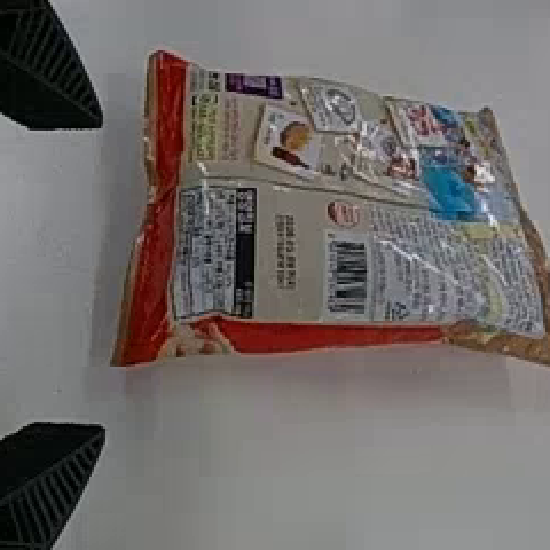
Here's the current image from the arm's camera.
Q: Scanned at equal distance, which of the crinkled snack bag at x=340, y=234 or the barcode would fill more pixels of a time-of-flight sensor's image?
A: the crinkled snack bag
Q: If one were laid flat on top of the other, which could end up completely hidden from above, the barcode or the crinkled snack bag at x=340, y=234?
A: the barcode
